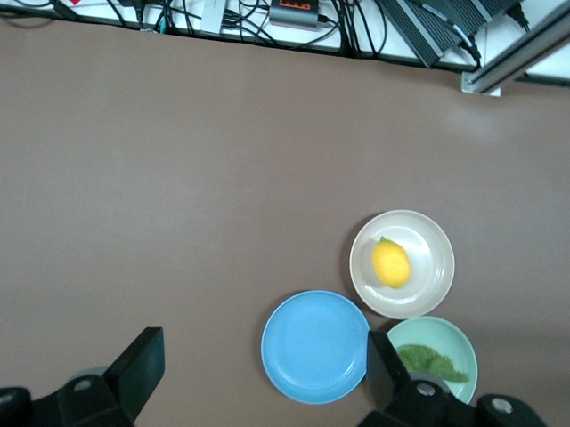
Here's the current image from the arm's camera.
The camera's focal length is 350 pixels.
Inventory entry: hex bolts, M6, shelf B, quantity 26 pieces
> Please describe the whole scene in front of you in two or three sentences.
A plain brownish surface fills most of the view, with three plates grouped towards the lower right; one holds a lemon, one holds a leafy green item and one is empty. Dark gripper parts reach in from the bottom corners. Along the top edge there are tangled black cables, some electronic boxes and a metal bar.
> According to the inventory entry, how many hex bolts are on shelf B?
26 pieces
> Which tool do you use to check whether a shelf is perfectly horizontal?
A spirit level
> Can you tell if the lemon @ (391, 264) is more than 73 centimeters away from the camera? Write 1 for yes and 0 for no.
0
> How far off is the beige plate @ (431, 249) from the lemon @ (391, 264)?
11.7 centimeters
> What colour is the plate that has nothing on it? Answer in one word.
Blue
> Estimate the camera's range to the beige plate @ (431, 249).
64.7 centimeters
> Find the distance between the surface at (283, 51) and the lettuce @ (432, 363).
65.2 centimeters
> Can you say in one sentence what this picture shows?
It shows three round plates on a brownish tabletop, two of them holding food items, with black gripper parts at the bottom and cables along the top.
